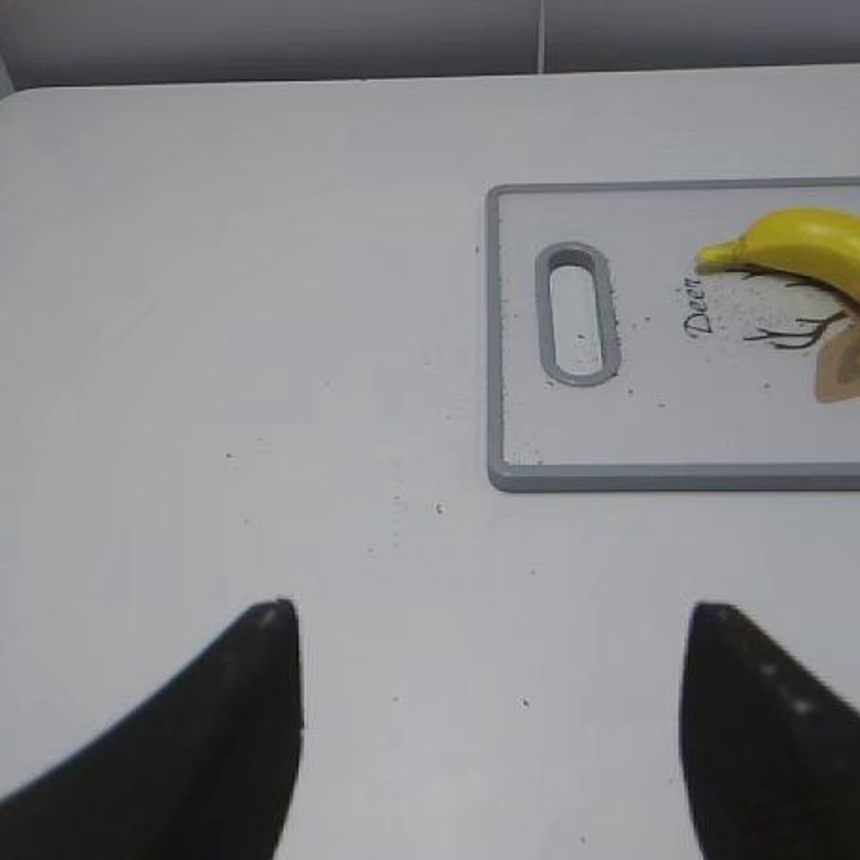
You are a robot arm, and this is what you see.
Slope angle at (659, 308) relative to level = 1 degree
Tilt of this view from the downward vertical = 40 degrees
